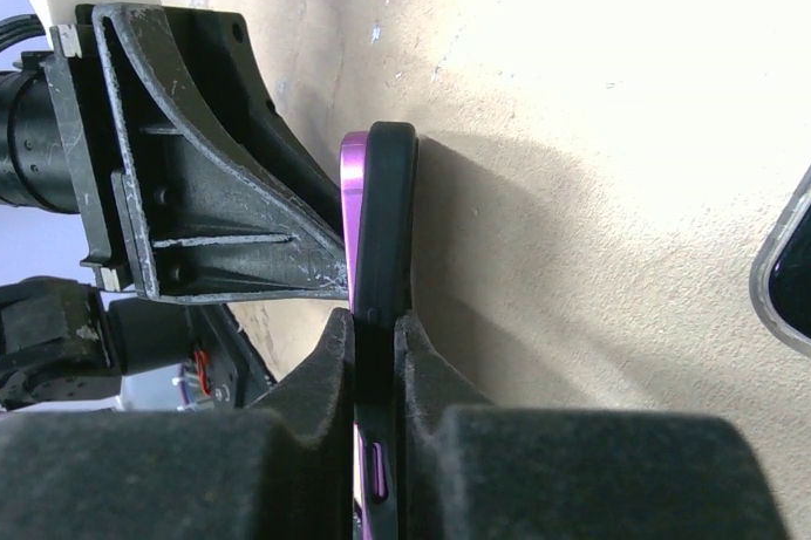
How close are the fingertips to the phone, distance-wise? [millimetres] 100
